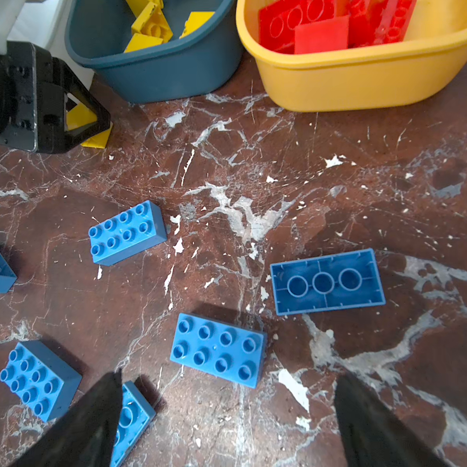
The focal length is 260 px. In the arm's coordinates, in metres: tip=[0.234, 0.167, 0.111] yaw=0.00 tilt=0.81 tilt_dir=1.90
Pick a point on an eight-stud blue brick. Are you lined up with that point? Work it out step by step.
Eight-stud blue brick: pixel (219, 349)
Spot straight below the gripper: (262, 355)
Offset right in the picture ≈ -0.029 m
Offset up in the picture ≈ 0.002 m
Picture right, in the arm's axes = (cos(yaw), sin(yaw)) = (cos(0.00), sin(0.00)) = (1.000, 0.000)
Picture up, in the arm's axes = (-sin(yaw), cos(yaw)) = (0.000, 1.000)
Move = offset right * picture right + offset up * picture up = -0.029 * (1.000, 0.000) + 0.002 * (0.000, 1.000) = (-0.029, 0.002) m
New position = tip + move = (0.234, 0.167) + (-0.029, 0.002) = (0.205, 0.169) m
Length of the move = sqrt((-0.029)^2 + 0.002^2) = 0.029 m
Lined up (within 0.02 m)? 0.029 >= 0.02, so no
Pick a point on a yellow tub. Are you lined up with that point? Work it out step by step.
Yellow tub: pixel (366, 81)
Spot straight below the gripper: (262, 355)
Offset right in the picture ≈ 0.078 m
Offset up in the picture ≈ 0.159 m
Picture right, in the arm's axes = (cos(yaw), sin(yaw)) = (cos(0.00), sin(0.00)) = (1.000, 0.000)
Picture up, in the arm's axes = (-sin(yaw), cos(yaw)) = (0.000, 1.000)
Move = offset right * picture right + offset up * picture up = 0.078 * (1.000, 0.000) + 0.159 * (0.000, 1.000) = (0.078, 0.159) m
New position = tip + move = (0.234, 0.167) + (0.078, 0.159) = (0.312, 0.326) m
Length of the move = sqrt(0.078^2 + 0.159^2) = 0.177 m
Lined up (within 0.02 m)? 0.177 >= 0.02, so no
